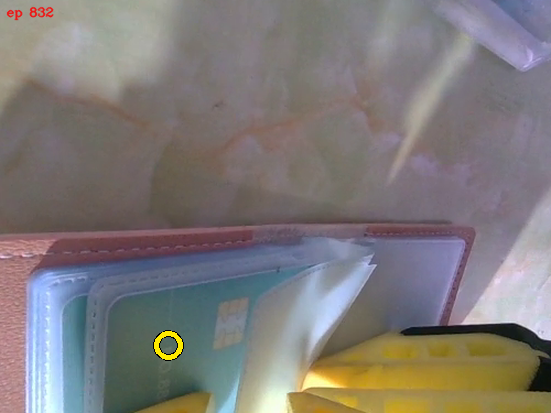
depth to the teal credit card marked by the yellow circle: 0.08m
